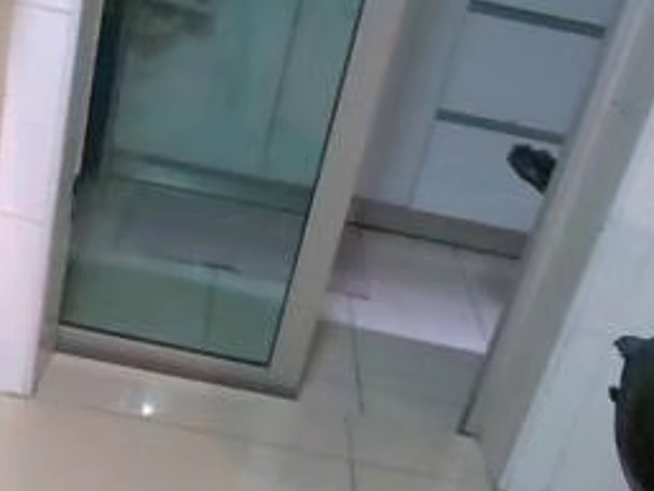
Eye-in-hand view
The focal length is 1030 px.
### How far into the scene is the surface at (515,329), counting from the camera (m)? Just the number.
1.394

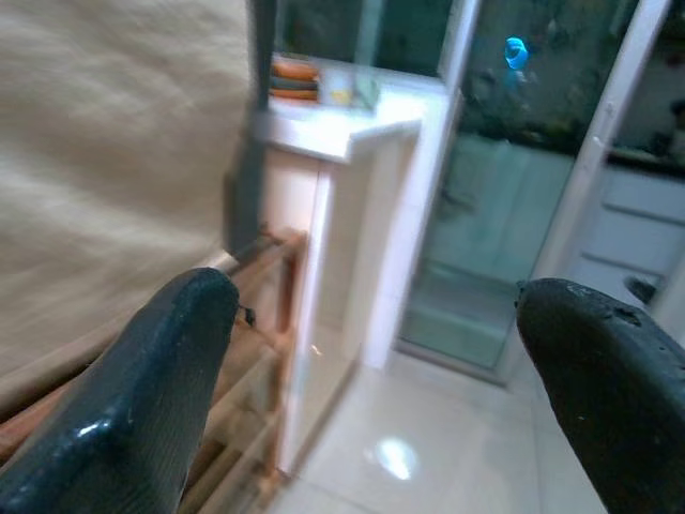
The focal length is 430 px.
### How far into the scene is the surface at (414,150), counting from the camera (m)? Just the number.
1.047

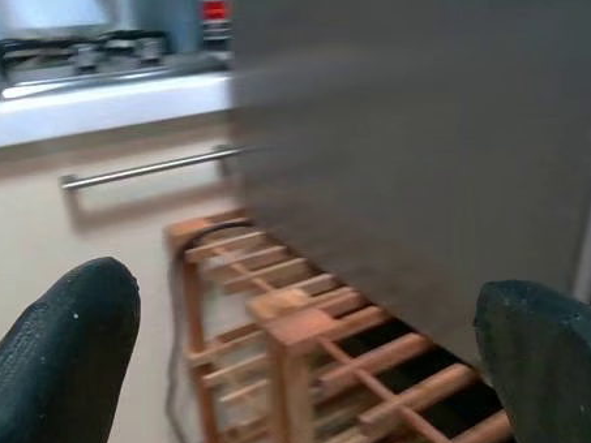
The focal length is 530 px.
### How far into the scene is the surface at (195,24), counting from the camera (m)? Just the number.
0.794

